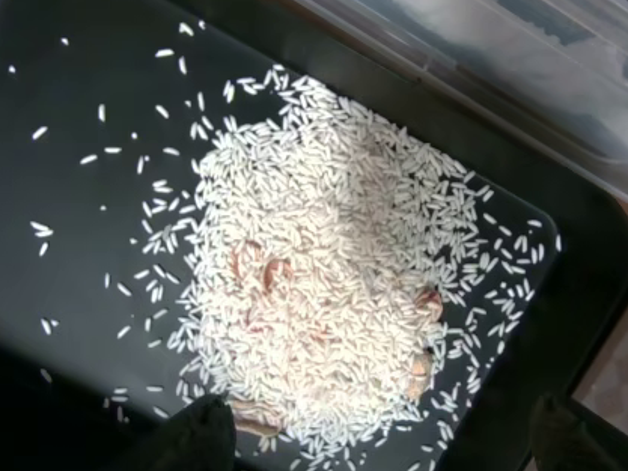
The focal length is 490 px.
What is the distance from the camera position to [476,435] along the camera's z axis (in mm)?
205

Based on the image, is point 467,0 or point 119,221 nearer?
point 467,0

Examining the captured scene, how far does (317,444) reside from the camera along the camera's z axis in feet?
0.690

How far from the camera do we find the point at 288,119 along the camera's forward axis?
0.201 meters

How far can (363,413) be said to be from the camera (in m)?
0.207

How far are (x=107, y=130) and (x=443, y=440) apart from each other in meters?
0.191

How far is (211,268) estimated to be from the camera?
207mm

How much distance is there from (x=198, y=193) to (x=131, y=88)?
0.159 feet

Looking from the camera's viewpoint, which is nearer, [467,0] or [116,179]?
[467,0]

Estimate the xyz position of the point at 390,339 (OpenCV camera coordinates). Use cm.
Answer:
(3.2, 4.3, 20.0)

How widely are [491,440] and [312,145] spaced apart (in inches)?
5.83

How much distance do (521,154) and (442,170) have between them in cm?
3.3

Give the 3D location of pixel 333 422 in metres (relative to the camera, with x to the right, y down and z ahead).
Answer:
(0.009, 0.080, 0.208)

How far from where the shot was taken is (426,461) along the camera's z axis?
0.683 feet

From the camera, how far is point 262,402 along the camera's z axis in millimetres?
209

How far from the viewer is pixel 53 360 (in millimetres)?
217

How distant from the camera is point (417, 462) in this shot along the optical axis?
208mm

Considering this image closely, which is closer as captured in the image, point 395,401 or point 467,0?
point 467,0

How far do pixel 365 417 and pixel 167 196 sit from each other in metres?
0.123

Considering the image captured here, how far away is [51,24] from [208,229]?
0.327 ft

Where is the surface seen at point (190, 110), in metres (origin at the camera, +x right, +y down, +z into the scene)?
(-0.048, -0.050, 0.204)
